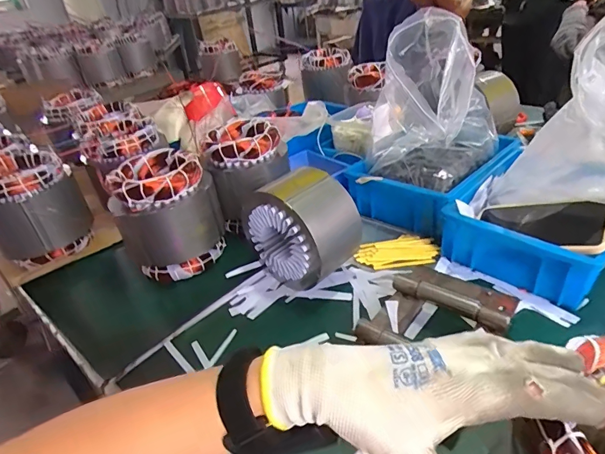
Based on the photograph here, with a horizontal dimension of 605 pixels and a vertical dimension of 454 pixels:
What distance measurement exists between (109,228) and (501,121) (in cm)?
84.4

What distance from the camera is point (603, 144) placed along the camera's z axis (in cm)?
47.5

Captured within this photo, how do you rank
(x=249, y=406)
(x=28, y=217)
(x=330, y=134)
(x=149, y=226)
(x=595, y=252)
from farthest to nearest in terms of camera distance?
1. (x=330, y=134)
2. (x=28, y=217)
3. (x=149, y=226)
4. (x=595, y=252)
5. (x=249, y=406)

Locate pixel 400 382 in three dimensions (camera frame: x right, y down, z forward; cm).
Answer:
(5.6, 8.9, 23.7)

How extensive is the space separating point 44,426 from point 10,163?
2.088ft

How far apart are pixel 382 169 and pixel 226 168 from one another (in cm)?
26.4

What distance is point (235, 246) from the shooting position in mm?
701

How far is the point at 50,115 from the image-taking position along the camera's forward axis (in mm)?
1018

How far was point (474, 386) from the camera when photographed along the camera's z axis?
0.228 m

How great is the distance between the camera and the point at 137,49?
1850 millimetres

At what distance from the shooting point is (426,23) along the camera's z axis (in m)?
0.723

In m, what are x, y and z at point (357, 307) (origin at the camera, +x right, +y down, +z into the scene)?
(0.075, 0.110, 0.565)

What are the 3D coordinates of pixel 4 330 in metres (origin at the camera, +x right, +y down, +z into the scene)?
(-1.147, 0.399, 1.594)

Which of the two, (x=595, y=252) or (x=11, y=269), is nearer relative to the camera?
(x=595, y=252)

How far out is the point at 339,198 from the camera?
1.879 ft

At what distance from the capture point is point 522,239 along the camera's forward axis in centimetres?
51.9

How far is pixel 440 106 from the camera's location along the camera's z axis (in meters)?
0.610

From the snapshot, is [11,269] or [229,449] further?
[11,269]

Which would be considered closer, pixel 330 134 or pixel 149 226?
pixel 149 226

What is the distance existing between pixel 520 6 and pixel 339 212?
87.35 inches

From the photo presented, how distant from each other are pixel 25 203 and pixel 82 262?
0.446 ft

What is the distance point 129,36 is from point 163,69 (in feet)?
0.698

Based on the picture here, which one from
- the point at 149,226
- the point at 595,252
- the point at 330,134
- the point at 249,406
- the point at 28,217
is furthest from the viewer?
the point at 330,134
